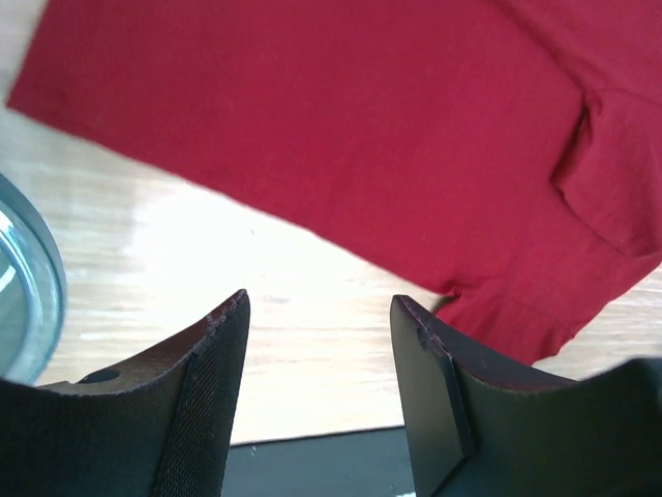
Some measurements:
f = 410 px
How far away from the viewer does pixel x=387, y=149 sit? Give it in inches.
about 12.9 inches
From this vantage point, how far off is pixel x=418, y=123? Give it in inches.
about 13.0 inches
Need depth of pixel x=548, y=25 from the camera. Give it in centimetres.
about 33.1 centimetres
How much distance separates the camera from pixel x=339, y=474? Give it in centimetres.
about 44.6 centimetres
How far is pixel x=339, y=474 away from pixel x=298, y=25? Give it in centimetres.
about 43.7 centimetres
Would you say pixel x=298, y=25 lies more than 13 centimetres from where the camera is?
yep
